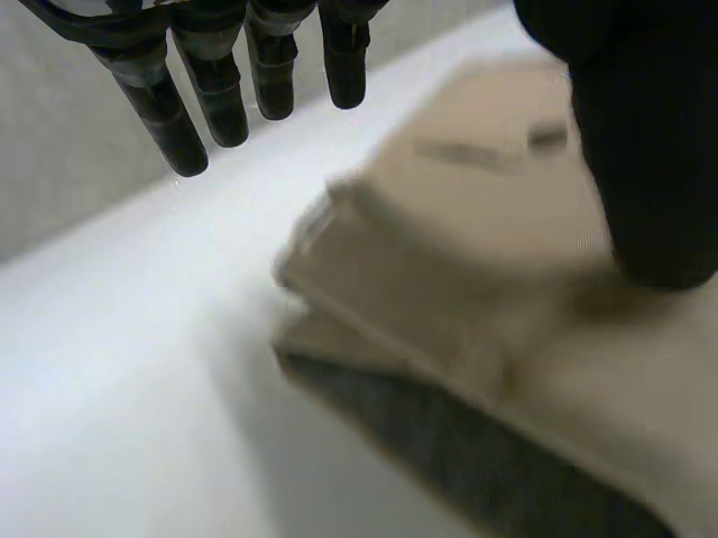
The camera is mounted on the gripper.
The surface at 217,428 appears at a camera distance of 0.185 metres.
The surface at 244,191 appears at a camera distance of 0.426 metres.
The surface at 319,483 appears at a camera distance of 0.152 metres.
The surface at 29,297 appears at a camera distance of 0.401 metres.
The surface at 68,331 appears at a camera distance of 0.313 metres.
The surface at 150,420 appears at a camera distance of 0.203 metres.
